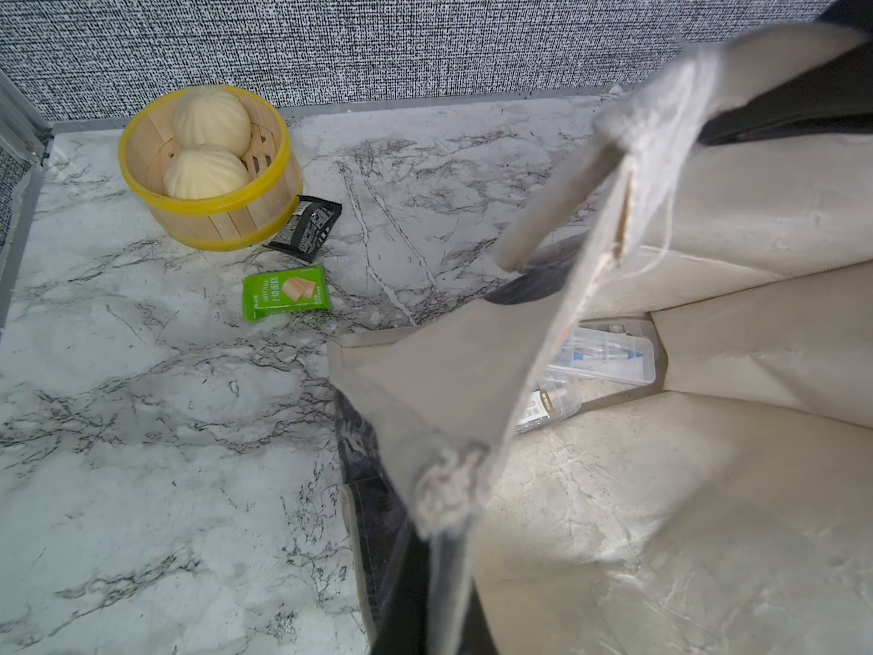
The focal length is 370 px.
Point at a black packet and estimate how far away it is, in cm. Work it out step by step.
Pixel: (305, 228)
Edge pixels: (287, 254), (322, 199)
Size in the image = sqrt((322 - 287)^2 + (254 - 199)^2) = 65 px
Physical size: about 7.0 cm
Depth = focal length * physical size / size in the image = 370 * 7.0 / 65 = 39.8 cm
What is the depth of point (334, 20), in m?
0.449
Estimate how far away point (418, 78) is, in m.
0.522
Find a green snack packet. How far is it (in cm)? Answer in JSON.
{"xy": [286, 292], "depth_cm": 36.5}
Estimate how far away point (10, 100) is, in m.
0.432
